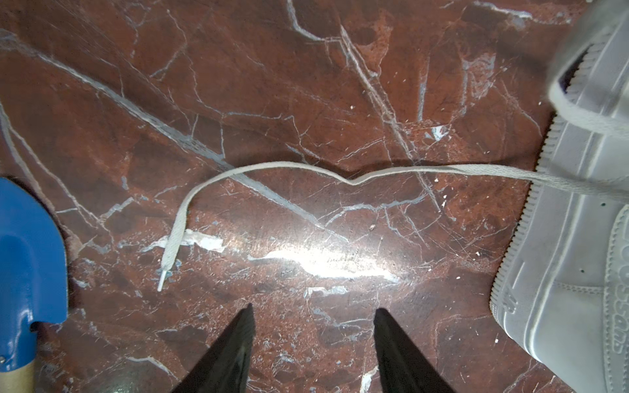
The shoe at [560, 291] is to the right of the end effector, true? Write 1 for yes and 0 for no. 1
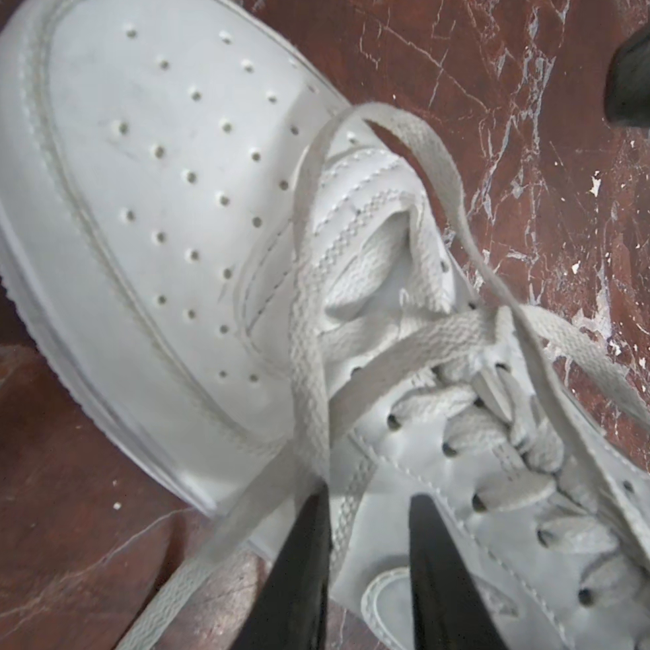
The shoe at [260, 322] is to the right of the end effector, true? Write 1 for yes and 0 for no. 0
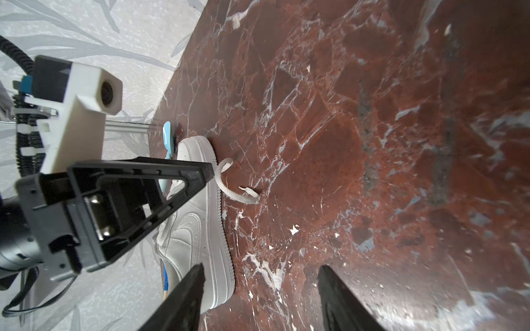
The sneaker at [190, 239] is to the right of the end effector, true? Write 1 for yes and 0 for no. 0
